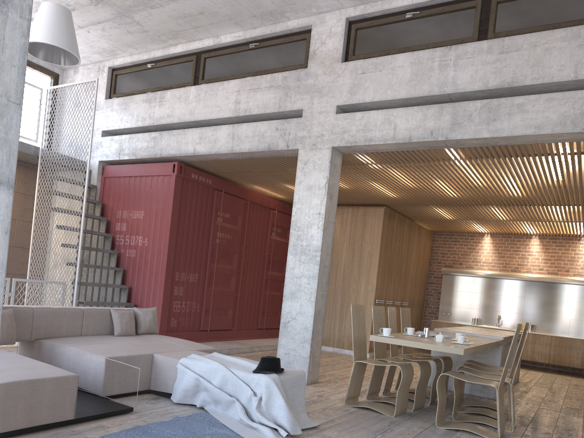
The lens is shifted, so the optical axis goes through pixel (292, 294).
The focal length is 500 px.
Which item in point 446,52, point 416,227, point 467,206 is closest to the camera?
point 446,52

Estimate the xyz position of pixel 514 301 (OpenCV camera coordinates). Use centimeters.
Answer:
(551, 17, 1238)

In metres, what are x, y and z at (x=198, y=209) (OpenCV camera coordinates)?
(-1.67, -1.53, 8.97)

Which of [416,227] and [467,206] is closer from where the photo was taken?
[467,206]

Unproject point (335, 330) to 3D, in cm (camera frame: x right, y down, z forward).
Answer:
(94, 79, 1094)

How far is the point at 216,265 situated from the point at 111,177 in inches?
98.6

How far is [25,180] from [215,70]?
4.21 m

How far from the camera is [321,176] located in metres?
6.82

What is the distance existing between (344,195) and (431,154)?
11.5 ft

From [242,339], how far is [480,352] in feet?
16.1

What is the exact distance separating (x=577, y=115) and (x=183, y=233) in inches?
238

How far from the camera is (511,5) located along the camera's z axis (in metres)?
5.76

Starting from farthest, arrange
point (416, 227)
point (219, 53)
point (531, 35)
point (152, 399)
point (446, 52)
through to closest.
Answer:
point (416, 227)
point (219, 53)
point (446, 52)
point (531, 35)
point (152, 399)

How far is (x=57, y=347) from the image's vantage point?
5235 mm

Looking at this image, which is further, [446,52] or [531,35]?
[446,52]

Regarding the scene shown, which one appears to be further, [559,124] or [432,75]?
[432,75]

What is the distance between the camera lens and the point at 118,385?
5.02 m

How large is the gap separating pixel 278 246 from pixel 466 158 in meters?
5.37

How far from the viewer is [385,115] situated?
6.39m

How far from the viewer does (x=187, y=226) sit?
28.8 ft

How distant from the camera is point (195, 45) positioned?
8.14 m

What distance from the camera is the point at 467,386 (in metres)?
7.41

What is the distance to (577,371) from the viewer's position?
1200cm
